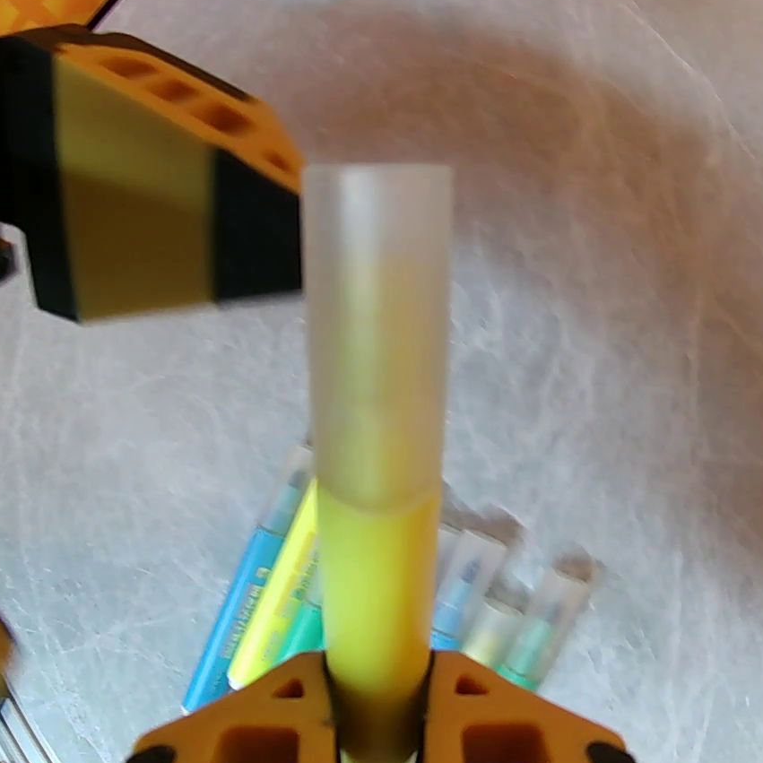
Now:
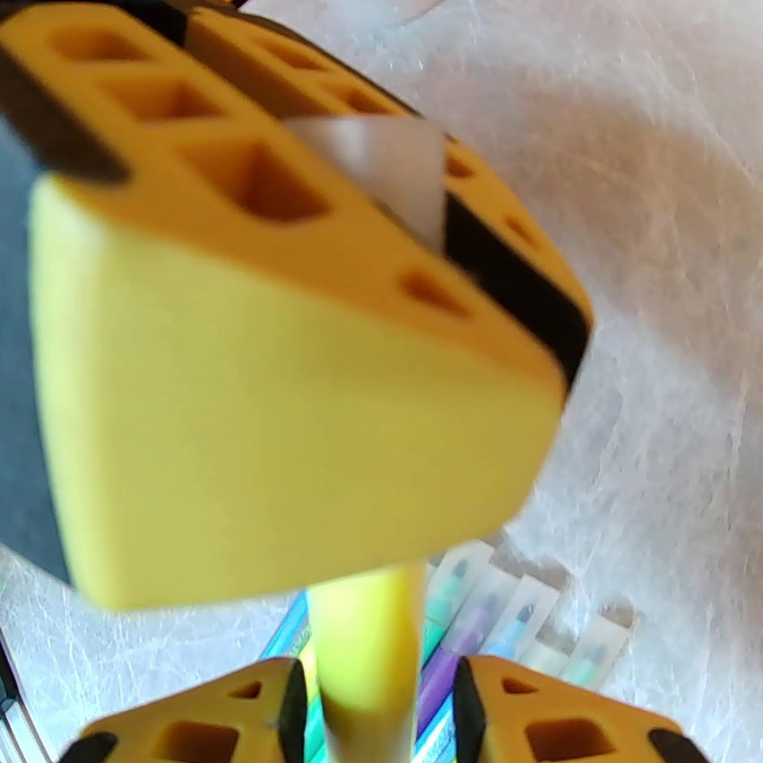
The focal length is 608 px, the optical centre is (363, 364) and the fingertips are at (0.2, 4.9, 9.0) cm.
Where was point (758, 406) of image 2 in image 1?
[716, 323]
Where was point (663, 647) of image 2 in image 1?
[628, 600]
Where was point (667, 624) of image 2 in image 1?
[631, 574]
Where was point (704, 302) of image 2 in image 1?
[646, 210]
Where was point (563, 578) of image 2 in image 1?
[510, 529]
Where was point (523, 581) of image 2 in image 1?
[464, 536]
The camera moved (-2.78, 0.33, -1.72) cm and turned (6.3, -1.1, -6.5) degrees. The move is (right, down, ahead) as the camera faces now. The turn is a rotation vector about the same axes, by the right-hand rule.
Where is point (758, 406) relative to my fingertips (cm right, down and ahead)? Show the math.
In image 1: (716, 323)
Lens distortion: too large to triangulate
Depth by eye ~ 19.4 cm
Right of the camera ~ 15.2 cm
Down from the camera ~ 1.6 cm
From the fingertips = (right, down, depth) - fingertips = (15.2, 1.6, 19.4) - (0.2, 4.9, 9.0) = (15.0, -3.3, 10.4) cm
Between the fingers? no
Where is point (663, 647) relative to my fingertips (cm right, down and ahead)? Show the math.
In image 1: (628, 600)
Lens distortion: too large to triangulate
Depth by eye ~ 17.6 cm
Right of the camera ~ 10.7 cm
Down from the camera ~ 10.0 cm
From the fingertips = (right, down, depth) - fingertips = (10.7, 10.0, 17.6) - (0.2, 4.9, 9.0) = (10.5, 5.1, 8.6) cm
Between the fingers? no
